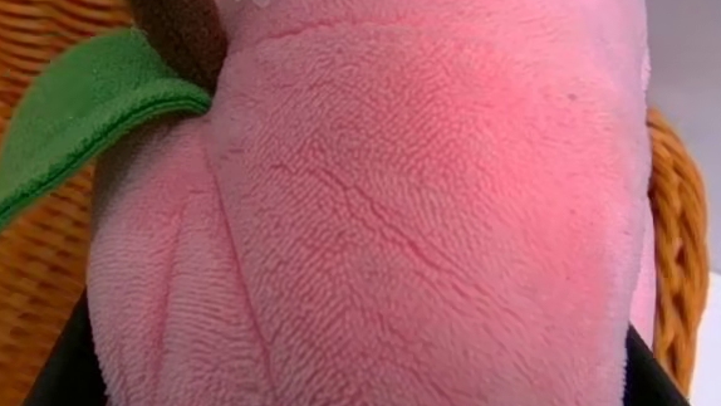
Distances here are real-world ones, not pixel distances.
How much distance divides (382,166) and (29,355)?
0.21 metres

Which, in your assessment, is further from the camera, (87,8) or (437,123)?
(87,8)

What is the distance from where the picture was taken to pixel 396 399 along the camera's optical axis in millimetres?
72

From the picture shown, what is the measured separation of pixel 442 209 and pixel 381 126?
10 millimetres

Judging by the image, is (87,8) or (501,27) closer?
(501,27)

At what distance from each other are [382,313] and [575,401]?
0.02 meters

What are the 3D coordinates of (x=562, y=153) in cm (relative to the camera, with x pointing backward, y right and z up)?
(-8.2, 1.9, 0.5)

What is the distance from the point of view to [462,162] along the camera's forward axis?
7.8cm

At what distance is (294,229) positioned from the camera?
7.7cm

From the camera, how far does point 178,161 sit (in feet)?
0.28

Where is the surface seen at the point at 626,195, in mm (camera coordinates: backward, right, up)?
(-86, 26, 1)

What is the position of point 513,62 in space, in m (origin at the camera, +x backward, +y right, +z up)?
(-0.084, 0.015, 0.014)

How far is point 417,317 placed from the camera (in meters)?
0.07

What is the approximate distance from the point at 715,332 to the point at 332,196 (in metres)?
0.29

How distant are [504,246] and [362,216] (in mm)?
13

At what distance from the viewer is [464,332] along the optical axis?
0.240ft

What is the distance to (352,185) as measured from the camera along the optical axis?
7.8 centimetres

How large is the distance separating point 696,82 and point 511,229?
0.20 meters

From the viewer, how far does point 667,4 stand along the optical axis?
22.8 centimetres

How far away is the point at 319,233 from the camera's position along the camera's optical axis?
7.7 cm
